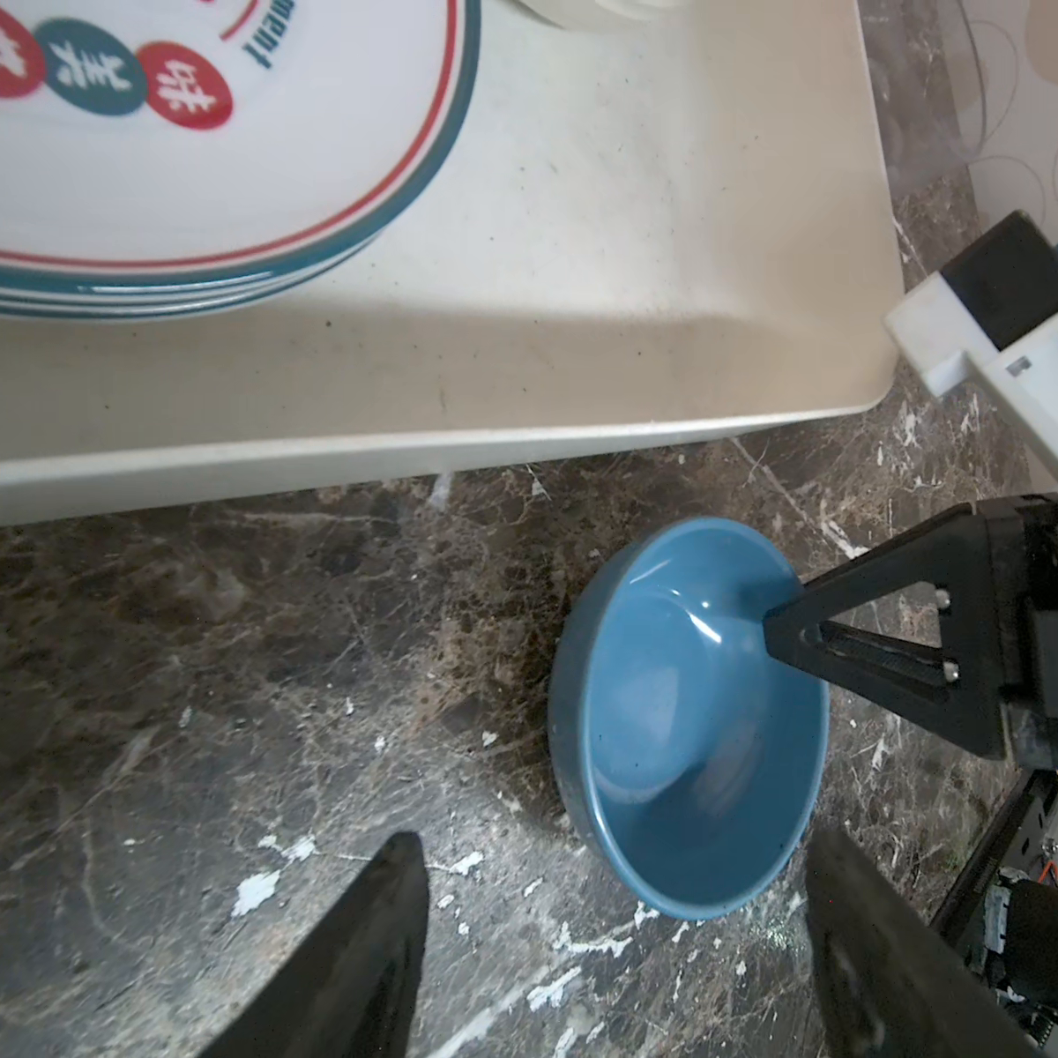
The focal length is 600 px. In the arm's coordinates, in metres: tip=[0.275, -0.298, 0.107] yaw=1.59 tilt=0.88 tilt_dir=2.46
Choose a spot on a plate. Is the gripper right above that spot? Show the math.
Plate: at (73, 148)
Where the gripper would land: (396, 767)
Gap right in the image ≈ -0.081 m
Gap up in the image ≈ 0.126 m
Image right, in the arm's axes = (cos(yaw), sin(yaw)) = (cos(1.59), sin(1.59)) = (-0.019, 1.000)
Image up, in the arm's axes = (-sin(yaw), cos(yaw)) = (-1.000, -0.019)
Move = gap right × image right + gap up × image up = -0.081 × (-0.019, 1.000) + 0.126 × (-1.000, -0.019) = (-0.124, -0.083) m
Target = tip + move = (0.275, -0.298) + (-0.124, -0.083) = (0.151, -0.381) m
Distance to move = √((-0.124)² + (-0.083)²) = 0.149 m
Lined up (within 0.02 m)? 0.149 ≥ 0.02, so no
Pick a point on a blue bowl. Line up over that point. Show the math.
Blue bowl: at (685, 725)
Where the gripper would land: (396, 767)
Gap right in the image ≈ 0.109 m
Gap up in the image ≈ 0.002 m
Image right, in the arm's axes = (cos(yaw), sin(yaw)) = (cos(1.59), sin(1.59)) = (-0.019, 1.000)
Image up, in the arm's axes = (-sin(yaw), cos(yaw)) = (-1.000, -0.019)
Move = gap right × image right + gap up × image up = 0.109 × (-0.019, 1.000) + 0.002 × (-1.000, -0.019) = (-0.004, 0.109) m
Target = tip + move = (0.275, -0.298) + (-0.004, 0.109) = (0.271, -0.189) m
Distance to move = √((-0.004)² + 0.109²) = 0.109 m
Already lined up (within 0.02 m)? 0.109 ≥ 0.02, so no
